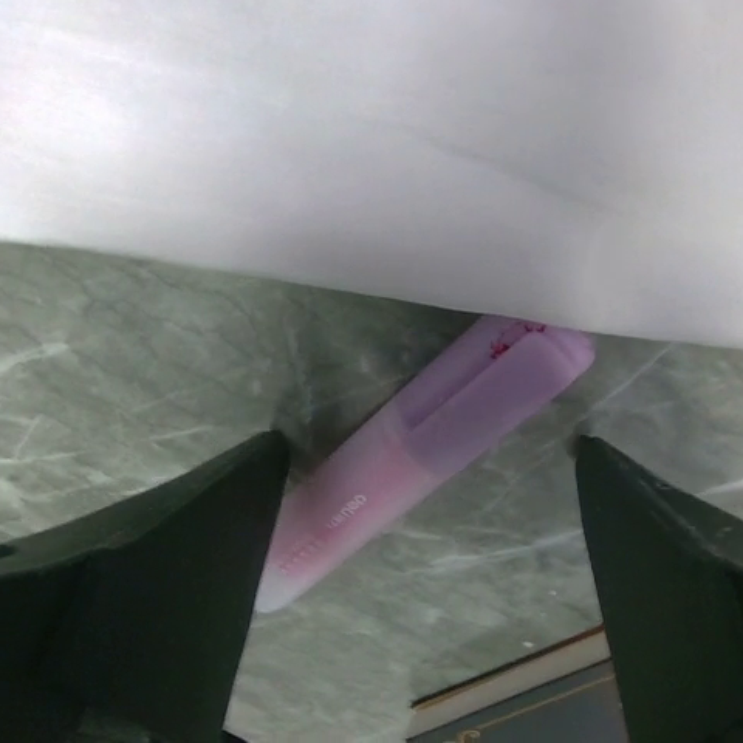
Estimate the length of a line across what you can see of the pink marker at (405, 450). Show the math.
True size ≈ 2.3 cm
Endpoints: (375, 414), (436, 488)
Size in the image = √((436 − 375)² + (488 − 414)²) = 96 px
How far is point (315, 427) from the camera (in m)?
0.150
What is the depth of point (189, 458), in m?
0.155
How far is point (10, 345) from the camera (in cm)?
13.8
